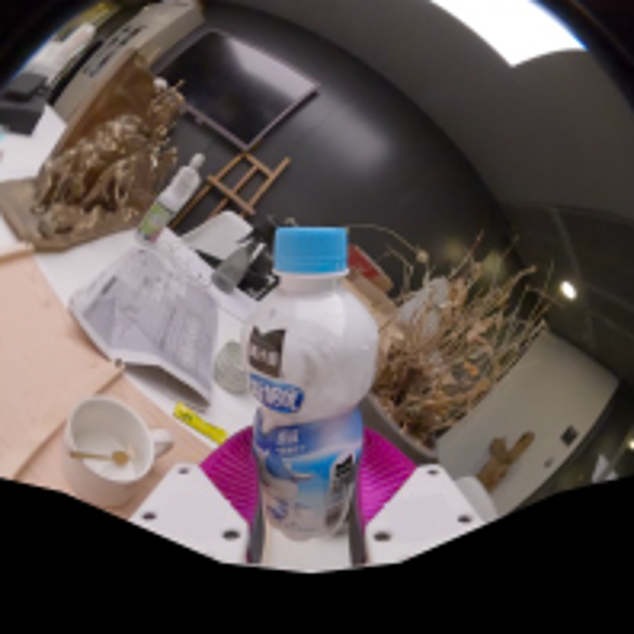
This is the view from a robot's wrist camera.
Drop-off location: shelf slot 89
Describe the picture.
A gripper with magenta pads holds a white, blue-capped bottle over a cluttered table with a white mug, papers, dried branches and a brown sculpture, with a dark screen on the wall behind.

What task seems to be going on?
picking up or moving a bottle

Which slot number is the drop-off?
slot 89

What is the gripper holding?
a white bottle with a blue cap

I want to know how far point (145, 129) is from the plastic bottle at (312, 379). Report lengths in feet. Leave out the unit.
2.4

